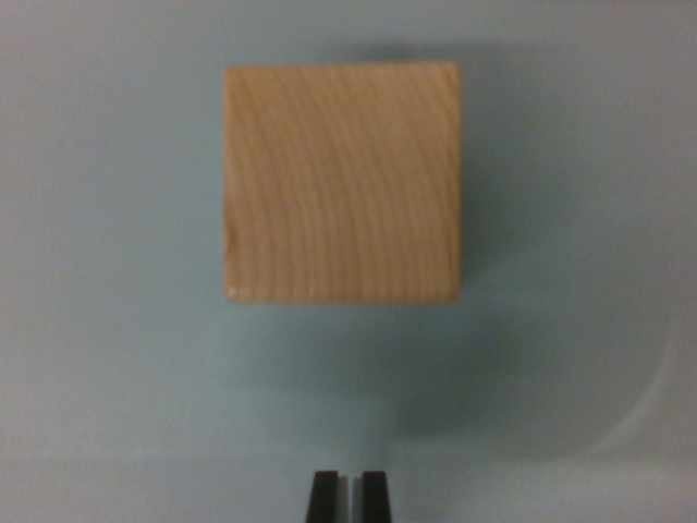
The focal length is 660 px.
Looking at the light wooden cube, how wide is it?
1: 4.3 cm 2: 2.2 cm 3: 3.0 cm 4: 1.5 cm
1
